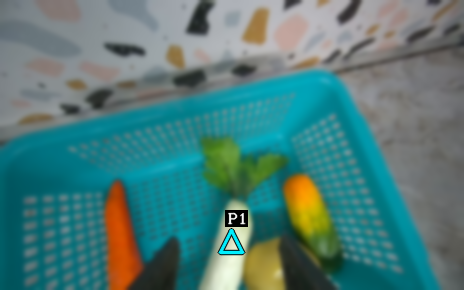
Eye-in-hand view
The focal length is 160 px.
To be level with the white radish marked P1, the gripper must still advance 6.2 centimetres.
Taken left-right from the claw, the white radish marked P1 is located 0.4 centimetres right.
